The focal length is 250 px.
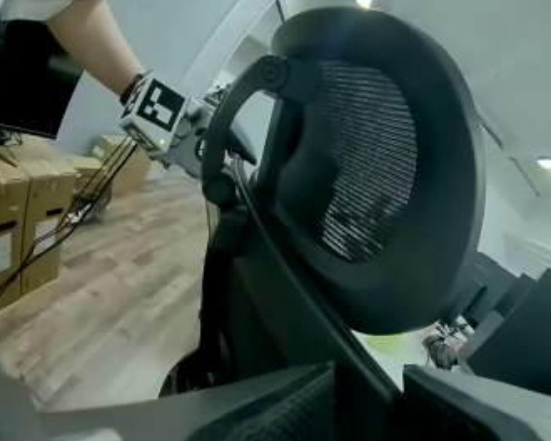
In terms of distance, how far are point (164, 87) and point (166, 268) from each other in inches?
60.20

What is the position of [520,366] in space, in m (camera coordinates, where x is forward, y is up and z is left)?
(0.289, -0.294, -0.456)

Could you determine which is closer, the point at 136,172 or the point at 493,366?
the point at 493,366

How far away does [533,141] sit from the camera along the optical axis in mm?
2233

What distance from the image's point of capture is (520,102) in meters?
2.013

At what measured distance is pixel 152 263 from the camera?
164.4 centimetres

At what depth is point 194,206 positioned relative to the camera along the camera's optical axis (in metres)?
2.745

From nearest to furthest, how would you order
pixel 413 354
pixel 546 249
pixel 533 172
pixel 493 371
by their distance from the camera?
pixel 493 371
pixel 413 354
pixel 546 249
pixel 533 172

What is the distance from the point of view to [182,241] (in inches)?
80.99

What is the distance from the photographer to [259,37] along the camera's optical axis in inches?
110.16

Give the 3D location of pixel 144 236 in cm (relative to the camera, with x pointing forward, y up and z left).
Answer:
(184.4, -9.9, 93.4)

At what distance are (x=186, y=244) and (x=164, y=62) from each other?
136.5cm

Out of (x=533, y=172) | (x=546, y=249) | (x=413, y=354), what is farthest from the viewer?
(x=533, y=172)

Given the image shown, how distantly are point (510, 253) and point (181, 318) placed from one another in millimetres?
4607

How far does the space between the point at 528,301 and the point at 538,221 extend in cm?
413.8

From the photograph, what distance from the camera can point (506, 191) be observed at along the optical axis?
2880 millimetres

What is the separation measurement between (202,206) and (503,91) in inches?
151.58

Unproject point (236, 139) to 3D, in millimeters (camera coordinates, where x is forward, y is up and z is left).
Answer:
(416, 128, 65)

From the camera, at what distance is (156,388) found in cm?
93.5

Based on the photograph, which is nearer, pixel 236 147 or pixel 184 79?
pixel 236 147

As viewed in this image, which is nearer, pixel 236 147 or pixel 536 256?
pixel 236 147

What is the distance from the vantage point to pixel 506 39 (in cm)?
155.7

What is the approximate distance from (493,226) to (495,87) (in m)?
2.169
